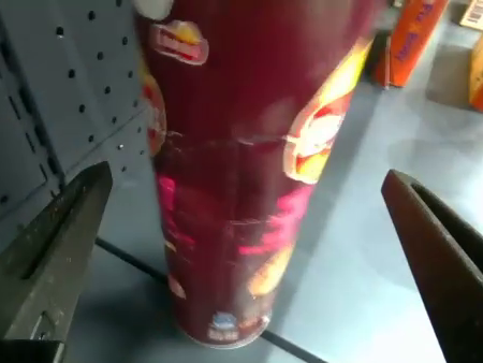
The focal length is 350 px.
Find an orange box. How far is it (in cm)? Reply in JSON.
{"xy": [401, 55], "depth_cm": 37.4}
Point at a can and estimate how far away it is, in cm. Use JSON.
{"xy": [253, 62], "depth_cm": 7.7}
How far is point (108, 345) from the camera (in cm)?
20.4
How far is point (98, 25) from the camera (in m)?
0.202
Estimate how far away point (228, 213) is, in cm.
11.4
